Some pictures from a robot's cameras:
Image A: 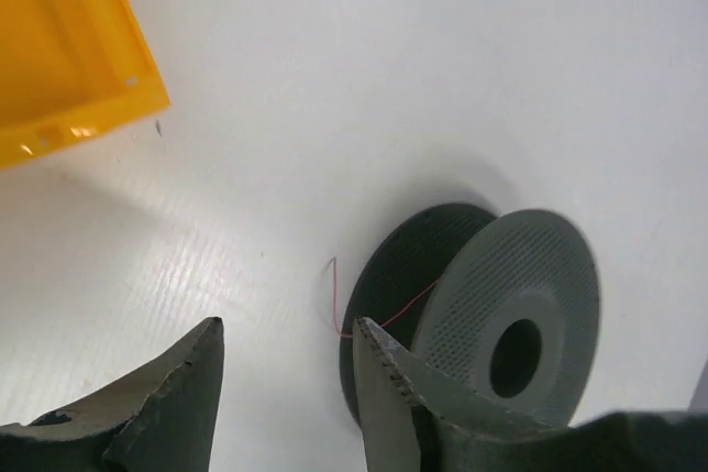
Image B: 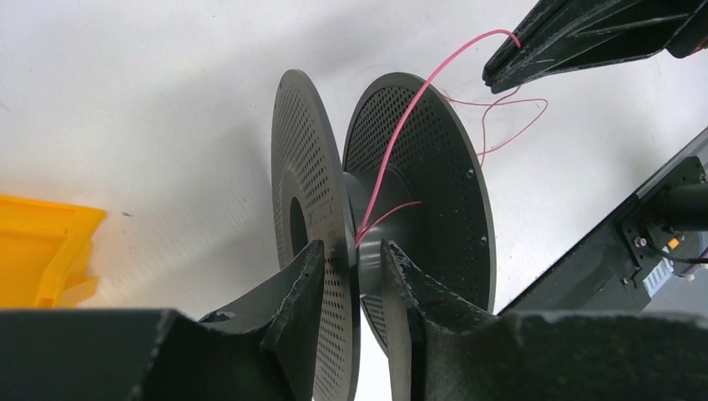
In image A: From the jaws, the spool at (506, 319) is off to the right as seen in the photo.
